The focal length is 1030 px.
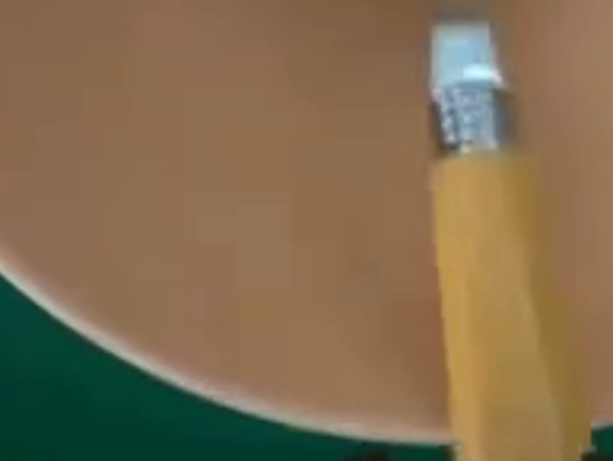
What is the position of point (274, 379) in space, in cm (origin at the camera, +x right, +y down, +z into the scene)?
(-0.4, 2.2, 15.0)

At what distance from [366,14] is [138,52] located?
0.043 metres

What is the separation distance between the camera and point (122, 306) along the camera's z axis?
148 millimetres

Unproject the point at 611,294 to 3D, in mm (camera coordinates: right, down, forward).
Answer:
(50, 10, 164)

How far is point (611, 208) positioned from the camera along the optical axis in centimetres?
17.1

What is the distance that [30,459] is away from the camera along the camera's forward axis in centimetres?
20.2

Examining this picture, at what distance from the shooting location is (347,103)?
0.176 metres

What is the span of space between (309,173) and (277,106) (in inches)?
0.55

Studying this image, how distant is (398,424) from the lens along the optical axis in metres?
0.151

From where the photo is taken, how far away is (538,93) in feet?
0.601

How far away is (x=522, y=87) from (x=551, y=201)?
2.3 centimetres

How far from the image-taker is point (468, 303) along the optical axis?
14.4 centimetres

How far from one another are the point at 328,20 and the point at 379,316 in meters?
0.057

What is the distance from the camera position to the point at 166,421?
0.211 meters

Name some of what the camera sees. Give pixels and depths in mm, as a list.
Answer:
- spoon [503,306]: 142 mm
